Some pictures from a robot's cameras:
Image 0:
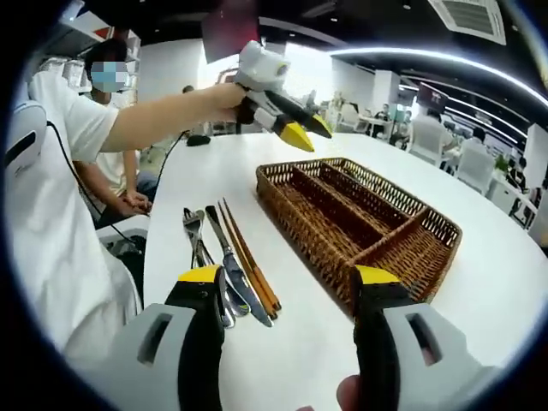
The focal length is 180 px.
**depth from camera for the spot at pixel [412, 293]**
163 mm

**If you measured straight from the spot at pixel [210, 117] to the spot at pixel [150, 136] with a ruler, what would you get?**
114 mm

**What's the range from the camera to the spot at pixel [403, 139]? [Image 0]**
3159 mm

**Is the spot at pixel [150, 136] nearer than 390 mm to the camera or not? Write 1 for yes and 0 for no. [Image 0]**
1

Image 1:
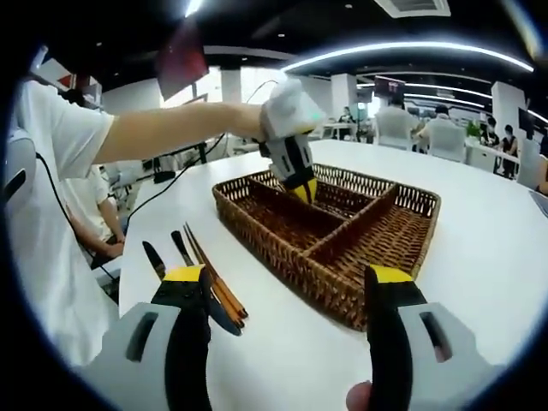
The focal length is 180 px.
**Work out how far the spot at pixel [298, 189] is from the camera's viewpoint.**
290 mm

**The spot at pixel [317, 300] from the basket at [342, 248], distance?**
76 mm

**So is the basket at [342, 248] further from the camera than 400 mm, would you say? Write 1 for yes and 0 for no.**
0

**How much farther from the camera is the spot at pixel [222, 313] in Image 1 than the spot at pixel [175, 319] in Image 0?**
91 mm

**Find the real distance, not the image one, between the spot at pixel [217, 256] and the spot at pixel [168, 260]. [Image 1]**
81 mm

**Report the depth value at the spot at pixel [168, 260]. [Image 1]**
211 mm

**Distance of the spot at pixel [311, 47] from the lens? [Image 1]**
3306 mm

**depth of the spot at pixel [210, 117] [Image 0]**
276 mm

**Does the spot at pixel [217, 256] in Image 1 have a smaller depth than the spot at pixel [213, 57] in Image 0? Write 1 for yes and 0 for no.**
1

